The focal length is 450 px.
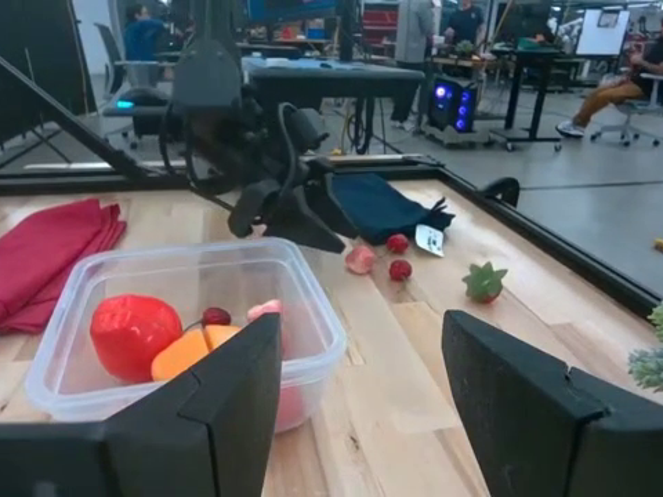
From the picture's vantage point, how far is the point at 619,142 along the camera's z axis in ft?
15.425

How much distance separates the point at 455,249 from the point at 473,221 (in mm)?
104

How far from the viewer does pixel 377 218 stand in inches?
22.52

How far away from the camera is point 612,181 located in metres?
3.573

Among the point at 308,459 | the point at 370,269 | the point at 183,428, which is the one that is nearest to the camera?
the point at 183,428

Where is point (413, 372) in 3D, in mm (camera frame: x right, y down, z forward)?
(62, 94, 341)

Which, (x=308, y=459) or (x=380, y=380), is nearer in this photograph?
(x=308, y=459)

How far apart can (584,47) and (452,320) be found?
4.764 meters

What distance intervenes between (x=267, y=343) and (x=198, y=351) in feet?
0.739

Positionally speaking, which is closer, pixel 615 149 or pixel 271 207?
pixel 271 207

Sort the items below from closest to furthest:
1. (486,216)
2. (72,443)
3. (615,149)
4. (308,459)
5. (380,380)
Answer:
(72,443) → (308,459) → (380,380) → (486,216) → (615,149)

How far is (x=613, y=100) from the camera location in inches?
164.27

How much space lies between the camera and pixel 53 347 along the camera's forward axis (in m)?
0.239

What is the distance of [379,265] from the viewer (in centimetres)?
49.6

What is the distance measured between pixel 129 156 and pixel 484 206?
1.797ft

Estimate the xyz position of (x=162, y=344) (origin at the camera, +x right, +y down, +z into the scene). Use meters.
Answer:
(-0.115, 0.065, 0.300)

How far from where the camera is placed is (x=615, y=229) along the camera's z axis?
274.1cm

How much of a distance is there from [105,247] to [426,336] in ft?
1.199

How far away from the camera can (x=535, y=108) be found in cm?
435.7

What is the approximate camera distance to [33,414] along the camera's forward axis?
0.939 ft

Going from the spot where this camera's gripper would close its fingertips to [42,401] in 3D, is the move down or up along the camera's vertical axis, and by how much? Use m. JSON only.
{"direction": "down", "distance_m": 0.053}

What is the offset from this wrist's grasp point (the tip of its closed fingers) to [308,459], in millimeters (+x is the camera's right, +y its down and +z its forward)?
(-22, 107, 158)

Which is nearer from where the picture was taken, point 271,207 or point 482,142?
point 271,207

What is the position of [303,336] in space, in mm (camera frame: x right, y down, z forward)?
(-21, 63, 321)

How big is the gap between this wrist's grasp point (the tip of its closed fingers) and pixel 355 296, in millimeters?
329

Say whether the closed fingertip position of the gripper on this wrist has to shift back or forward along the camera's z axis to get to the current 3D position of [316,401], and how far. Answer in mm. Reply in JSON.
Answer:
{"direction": "forward", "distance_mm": 169}

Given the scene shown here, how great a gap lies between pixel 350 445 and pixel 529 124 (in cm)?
496.8
